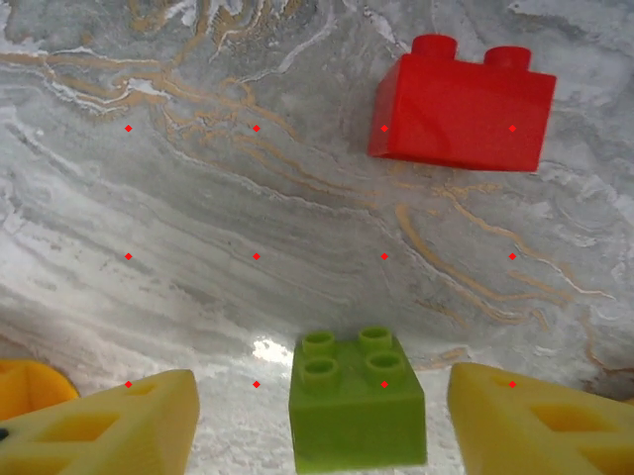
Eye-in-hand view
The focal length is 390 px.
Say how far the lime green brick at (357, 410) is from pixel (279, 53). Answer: about 9.2 centimetres
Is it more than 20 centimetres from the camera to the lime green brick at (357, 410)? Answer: nope
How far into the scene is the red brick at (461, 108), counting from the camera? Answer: about 7.6 centimetres
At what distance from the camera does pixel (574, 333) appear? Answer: about 11.9 centimetres
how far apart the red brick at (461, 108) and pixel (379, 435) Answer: about 7.4 centimetres
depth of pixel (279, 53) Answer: about 10.3 centimetres
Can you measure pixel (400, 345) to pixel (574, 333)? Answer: about 5.6 centimetres
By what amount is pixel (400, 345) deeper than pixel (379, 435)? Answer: about 2.3 centimetres
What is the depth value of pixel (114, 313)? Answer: about 11.6 centimetres
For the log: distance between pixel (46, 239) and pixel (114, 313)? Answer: about 2.9 centimetres
